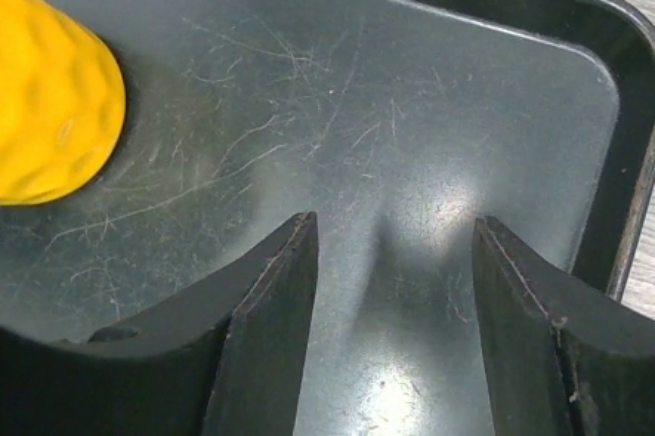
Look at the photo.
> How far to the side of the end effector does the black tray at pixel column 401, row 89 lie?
right by 0.2 cm
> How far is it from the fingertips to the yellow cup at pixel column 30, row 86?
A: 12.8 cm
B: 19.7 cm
A
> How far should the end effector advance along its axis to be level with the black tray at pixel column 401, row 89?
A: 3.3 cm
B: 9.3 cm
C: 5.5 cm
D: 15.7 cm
B
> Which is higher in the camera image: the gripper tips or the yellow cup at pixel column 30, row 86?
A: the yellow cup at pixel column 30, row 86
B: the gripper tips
A
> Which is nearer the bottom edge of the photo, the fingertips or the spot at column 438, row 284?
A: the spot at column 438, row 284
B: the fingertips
A
